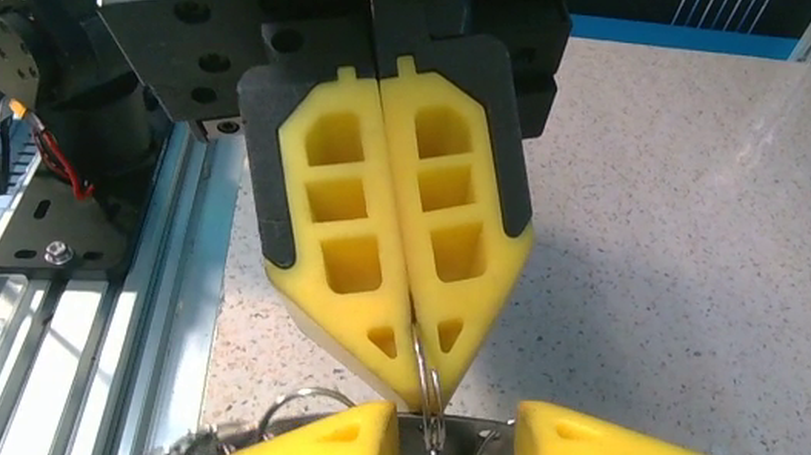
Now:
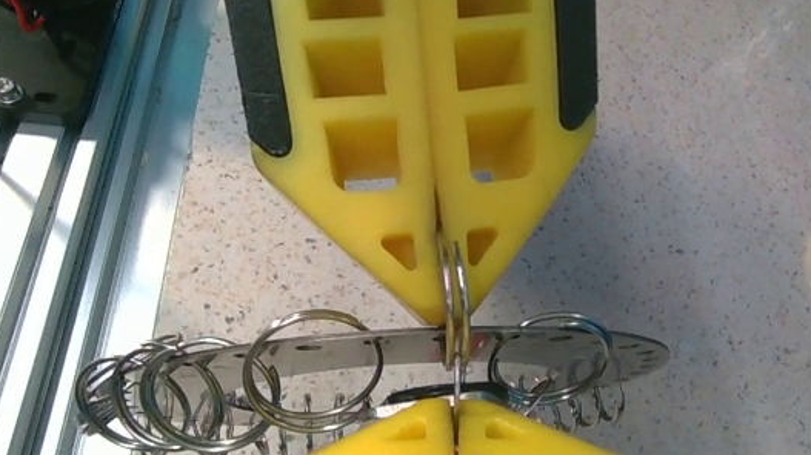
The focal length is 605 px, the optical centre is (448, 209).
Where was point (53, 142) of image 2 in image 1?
[97, 295]
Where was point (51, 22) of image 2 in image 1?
[99, 189]
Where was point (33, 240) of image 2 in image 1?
[77, 389]
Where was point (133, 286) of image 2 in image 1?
[169, 427]
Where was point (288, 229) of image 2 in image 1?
[316, 362]
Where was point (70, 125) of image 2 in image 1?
[113, 279]
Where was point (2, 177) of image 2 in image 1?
[50, 333]
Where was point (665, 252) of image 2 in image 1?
[683, 356]
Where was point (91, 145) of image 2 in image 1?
[132, 296]
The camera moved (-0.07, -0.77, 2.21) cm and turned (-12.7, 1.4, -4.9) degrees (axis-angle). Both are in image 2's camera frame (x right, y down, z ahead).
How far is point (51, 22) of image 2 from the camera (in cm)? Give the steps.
Same point in image 1: (99, 189)
Lens distortion: small
Without the rotation = (99, 189) rotated by (12.7, -1.4, 4.9) degrees = (74, 18)
Shift in x = 74 − 51 = 23 px
Pixels from centre = 74 − 448 = -374 px
Depth = (focal length × move right − pixels from centre × move ahead) ÷ shift = (605 × (-0.07) − (-374) × 2.21) ÷ 23 = (-42.35 − (-826.54)) ÷ 23 = 784.19 ÷ 23 = 34.1 cm
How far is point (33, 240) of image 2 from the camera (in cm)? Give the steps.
Same point in image 1: (77, 389)
Lens distortion: small
Without the rotation = (77, 389) rotated by (12.7, -1.4, 4.9) degrees = (61, 220)
Shift in x = 61 − 33 = 28 px
Pixels from centre = 61 − 448 = -387 px
Depth = (focal length × move right − pixels from centre × move ahead) ÷ shift = (605 × (-0.07) − (-387) × 2.21) ÷ 28 = (-42.35 − (-855.27)) ÷ 28 = 812.92 ÷ 28 = 29.0 cm
